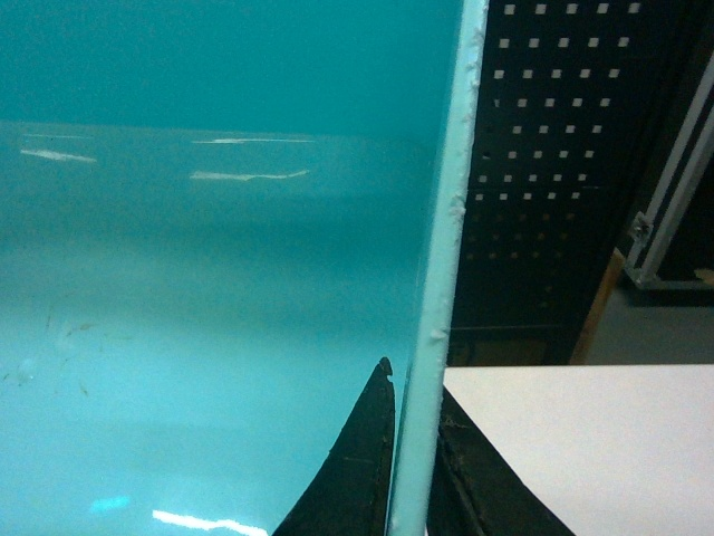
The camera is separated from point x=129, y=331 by 171 millimetres.
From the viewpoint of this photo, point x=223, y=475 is 151 millimetres away.
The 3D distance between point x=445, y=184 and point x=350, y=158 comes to 123 millimetres.
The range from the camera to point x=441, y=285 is 70 millimetres.
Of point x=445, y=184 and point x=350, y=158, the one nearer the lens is point x=445, y=184.
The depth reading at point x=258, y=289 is 173 millimetres.
